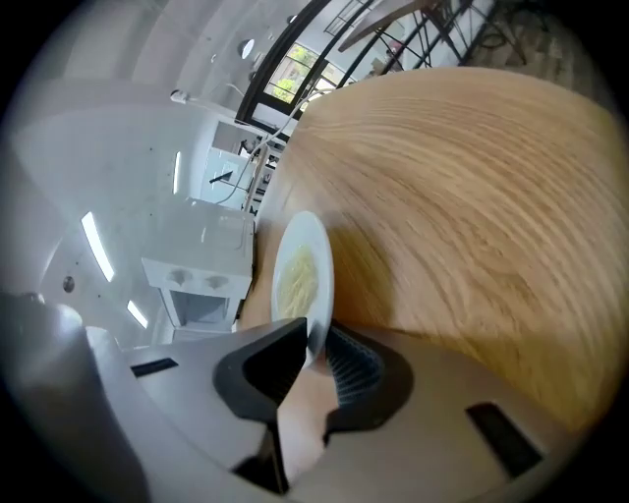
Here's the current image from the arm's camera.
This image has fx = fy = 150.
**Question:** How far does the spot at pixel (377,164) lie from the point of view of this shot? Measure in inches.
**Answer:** I'd estimate 4.1 in.

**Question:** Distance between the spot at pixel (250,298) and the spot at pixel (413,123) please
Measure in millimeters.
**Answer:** approx 468 mm

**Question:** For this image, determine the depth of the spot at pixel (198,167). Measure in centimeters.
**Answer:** 375.7 cm or so.

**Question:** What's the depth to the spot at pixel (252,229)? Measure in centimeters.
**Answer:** Maybe 44.6 cm.

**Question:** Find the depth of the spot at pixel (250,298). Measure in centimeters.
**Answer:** 39.1 cm from the camera.

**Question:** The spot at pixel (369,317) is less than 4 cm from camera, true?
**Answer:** No

